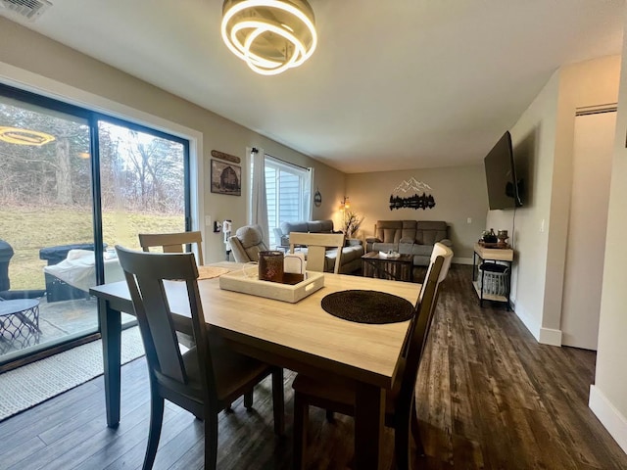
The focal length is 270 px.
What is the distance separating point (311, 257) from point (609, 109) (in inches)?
104

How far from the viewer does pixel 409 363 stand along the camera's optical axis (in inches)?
38.5

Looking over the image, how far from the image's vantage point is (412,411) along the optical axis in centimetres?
121

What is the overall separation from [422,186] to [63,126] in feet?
22.0

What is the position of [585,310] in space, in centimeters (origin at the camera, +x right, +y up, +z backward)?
(229, -64, -224)

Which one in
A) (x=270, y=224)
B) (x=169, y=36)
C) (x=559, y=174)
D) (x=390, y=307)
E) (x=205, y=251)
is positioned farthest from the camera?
(x=270, y=224)

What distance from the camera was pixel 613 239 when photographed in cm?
143

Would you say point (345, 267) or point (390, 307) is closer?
point (390, 307)

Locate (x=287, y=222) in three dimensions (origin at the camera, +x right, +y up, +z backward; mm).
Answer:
(-465, 219, -4766)

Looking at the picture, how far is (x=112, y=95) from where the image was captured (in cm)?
226

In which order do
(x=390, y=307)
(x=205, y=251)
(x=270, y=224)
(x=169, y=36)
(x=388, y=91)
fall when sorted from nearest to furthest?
(x=390, y=307)
(x=169, y=36)
(x=388, y=91)
(x=205, y=251)
(x=270, y=224)

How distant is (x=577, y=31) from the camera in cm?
176

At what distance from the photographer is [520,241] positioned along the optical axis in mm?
3109

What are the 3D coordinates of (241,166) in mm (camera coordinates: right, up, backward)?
(-1001, 947, -3701)

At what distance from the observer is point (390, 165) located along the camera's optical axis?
6.53 m

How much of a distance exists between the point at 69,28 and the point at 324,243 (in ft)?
7.42

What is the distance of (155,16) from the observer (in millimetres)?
1653

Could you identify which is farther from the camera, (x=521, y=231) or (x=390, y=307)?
(x=521, y=231)

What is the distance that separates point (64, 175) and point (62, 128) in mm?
365

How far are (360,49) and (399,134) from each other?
2.30 m

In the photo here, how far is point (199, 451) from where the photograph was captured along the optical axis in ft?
4.15

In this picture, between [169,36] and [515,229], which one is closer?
[169,36]

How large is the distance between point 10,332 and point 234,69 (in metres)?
2.61
